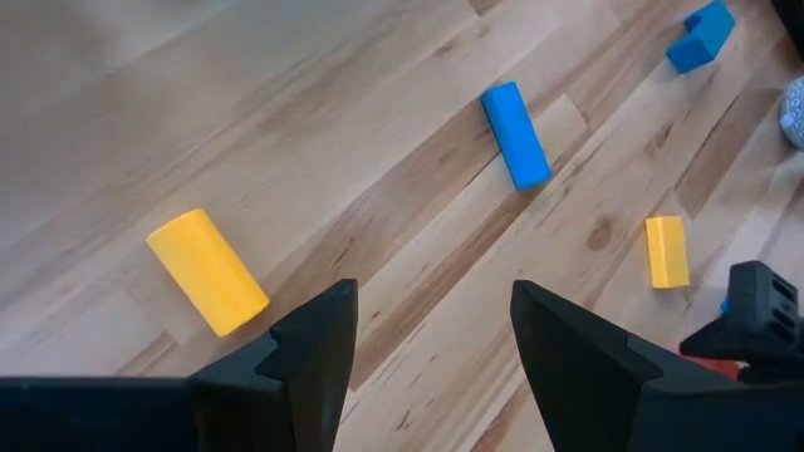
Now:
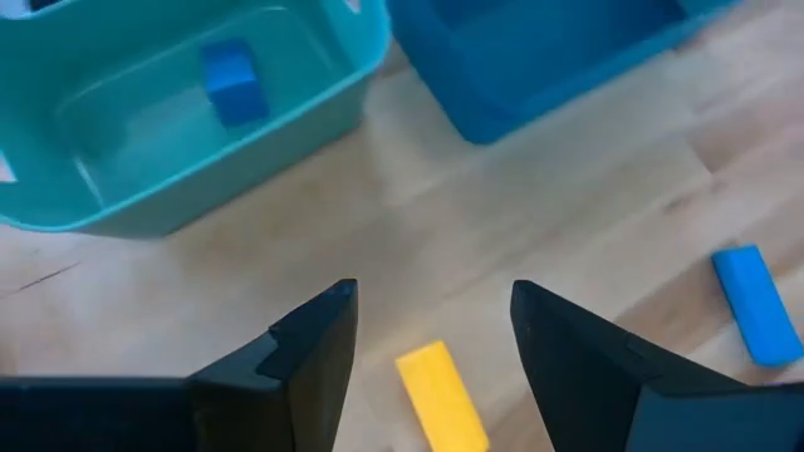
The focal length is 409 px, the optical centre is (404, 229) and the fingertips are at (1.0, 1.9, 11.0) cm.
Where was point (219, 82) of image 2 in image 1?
out of view
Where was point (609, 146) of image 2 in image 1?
out of view
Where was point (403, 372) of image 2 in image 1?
[158, 249]
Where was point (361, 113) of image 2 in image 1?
out of view
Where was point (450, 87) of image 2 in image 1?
out of view
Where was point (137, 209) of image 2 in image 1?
out of view
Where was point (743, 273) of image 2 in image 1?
[505, 110]
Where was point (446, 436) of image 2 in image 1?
[217, 309]
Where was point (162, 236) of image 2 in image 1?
out of view
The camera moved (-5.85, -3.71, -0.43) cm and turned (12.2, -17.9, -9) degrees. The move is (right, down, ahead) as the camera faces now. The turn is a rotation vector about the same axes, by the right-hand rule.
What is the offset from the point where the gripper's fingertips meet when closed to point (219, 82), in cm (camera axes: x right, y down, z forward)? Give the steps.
Match in image 1: out of view, so can't triangulate
Depth ≈ 24.5 cm
Right of the camera ≈ -11.2 cm
Down from the camera ≈ -9.0 cm
Offset = (right, down, depth) − fingertips = (-11.2, -9.0, 24.5) − (1.0, 1.9, 11.0) = (-12.2, -10.9, 13.5) cm
Is that point where the fingertips would close? no
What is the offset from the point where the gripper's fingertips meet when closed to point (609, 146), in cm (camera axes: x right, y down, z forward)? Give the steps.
Match in image 1: out of view, so can't triangulate
Depth ≈ 29.7 cm
Right of the camera ≈ 15.1 cm
Down from the camera ≈ -6.1 cm
Offset = (right, down, depth) − fingertips = (15.1, -6.1, 29.7) − (1.0, 1.9, 11.0) = (14.1, -8.0, 18.7) cm
Is that point where the fingertips would close? no
